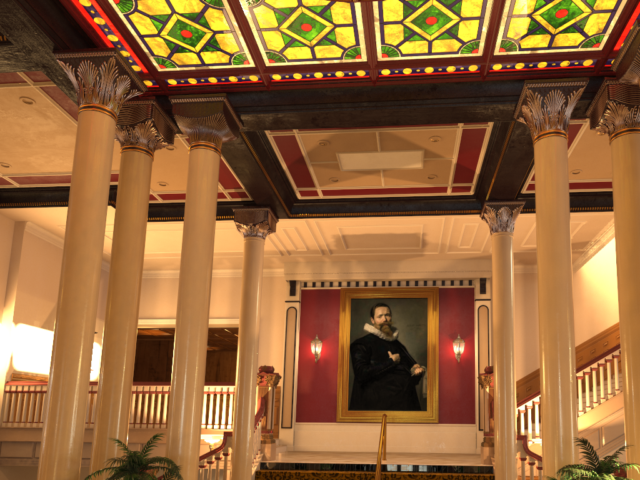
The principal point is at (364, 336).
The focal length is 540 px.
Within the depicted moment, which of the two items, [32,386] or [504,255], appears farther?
[32,386]

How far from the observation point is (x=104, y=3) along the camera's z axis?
515cm

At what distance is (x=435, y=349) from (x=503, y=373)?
505 centimetres

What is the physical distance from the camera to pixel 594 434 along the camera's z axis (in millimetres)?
9688

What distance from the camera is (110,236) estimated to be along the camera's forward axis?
40.0ft

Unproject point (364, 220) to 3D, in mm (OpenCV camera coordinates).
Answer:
(5, -2366, 11095)

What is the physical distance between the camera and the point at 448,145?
784 cm

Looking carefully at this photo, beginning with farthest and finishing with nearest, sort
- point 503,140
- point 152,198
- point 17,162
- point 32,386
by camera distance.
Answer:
point 32,386, point 152,198, point 17,162, point 503,140

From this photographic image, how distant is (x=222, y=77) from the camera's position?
20.7ft

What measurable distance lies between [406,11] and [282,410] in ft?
33.1

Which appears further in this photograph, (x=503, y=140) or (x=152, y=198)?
(x=152, y=198)

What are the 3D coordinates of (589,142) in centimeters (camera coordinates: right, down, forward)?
(318, -275, 771)

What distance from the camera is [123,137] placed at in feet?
20.7

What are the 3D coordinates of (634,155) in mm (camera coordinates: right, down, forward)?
(2851, -1915, 5752)

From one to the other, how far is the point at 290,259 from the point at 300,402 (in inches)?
144

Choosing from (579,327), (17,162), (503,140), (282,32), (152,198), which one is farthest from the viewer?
(579,327)

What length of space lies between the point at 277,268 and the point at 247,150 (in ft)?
23.8

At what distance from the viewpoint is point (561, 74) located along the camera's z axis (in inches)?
241

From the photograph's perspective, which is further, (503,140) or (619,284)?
(503,140)

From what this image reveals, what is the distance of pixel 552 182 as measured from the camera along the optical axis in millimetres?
5788

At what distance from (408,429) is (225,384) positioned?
16.6 ft

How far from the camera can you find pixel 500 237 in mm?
9008

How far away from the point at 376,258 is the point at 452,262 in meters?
1.92
